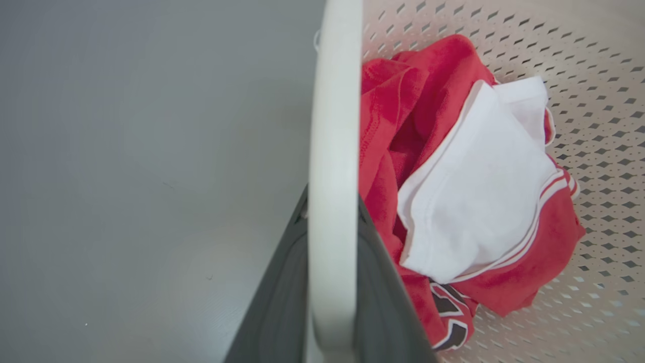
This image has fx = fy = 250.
- the surface at 473,177 distance from viewpoint: 15 cm
- the surface at 536,191 depth (from camera): 18 cm
- farther object (the surface at 528,226 | the surface at 380,108): the surface at 528,226
- Euclidean distance the surface at 380,108 to the surface at 528,226: 15 cm
- the surface at 377,124 camera range: 13 cm
